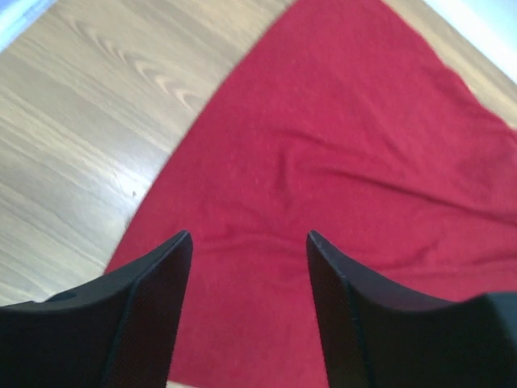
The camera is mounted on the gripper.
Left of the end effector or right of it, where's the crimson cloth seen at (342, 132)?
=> right
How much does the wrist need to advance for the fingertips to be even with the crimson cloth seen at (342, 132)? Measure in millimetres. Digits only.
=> 197
